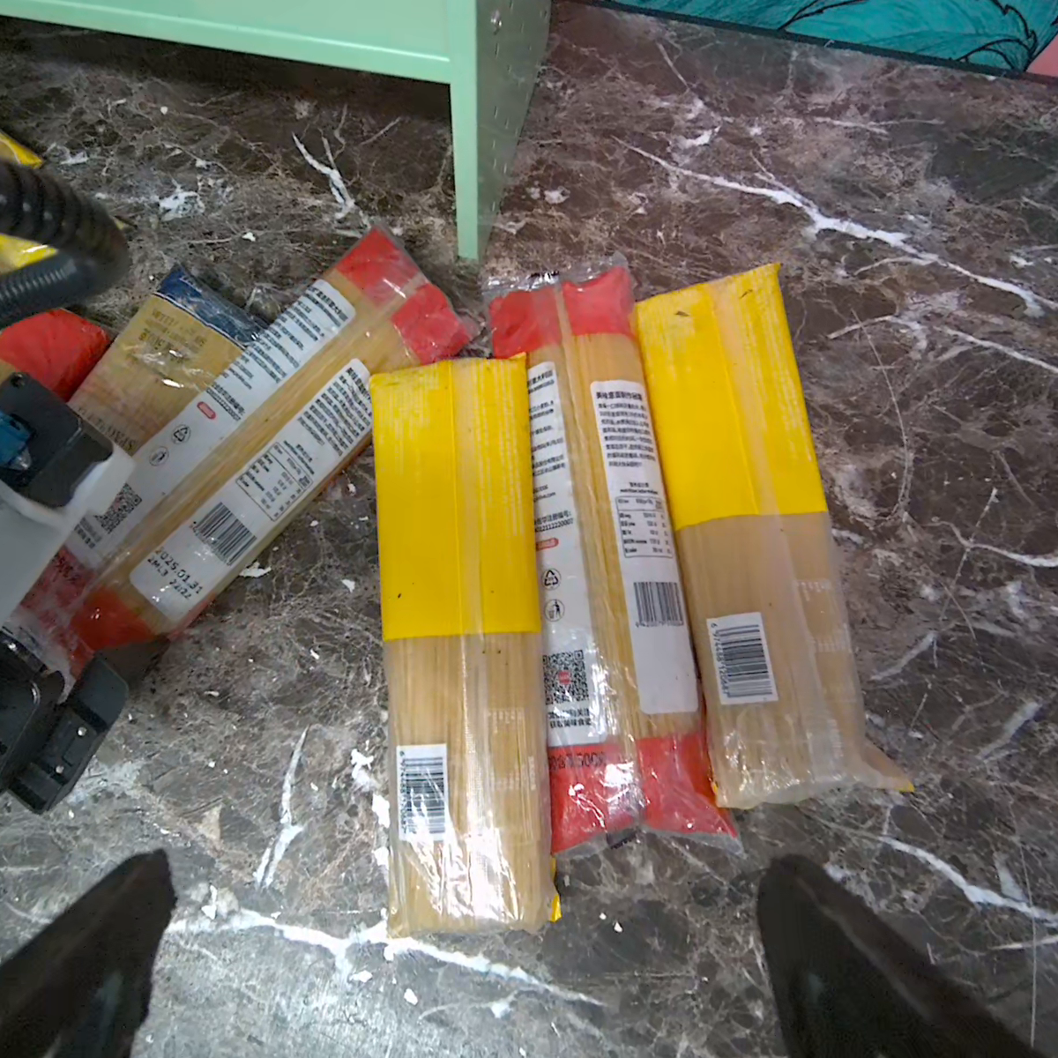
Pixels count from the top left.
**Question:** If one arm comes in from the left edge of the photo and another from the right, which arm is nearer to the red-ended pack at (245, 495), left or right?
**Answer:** left

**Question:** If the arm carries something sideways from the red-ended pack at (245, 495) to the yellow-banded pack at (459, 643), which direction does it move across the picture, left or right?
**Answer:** right

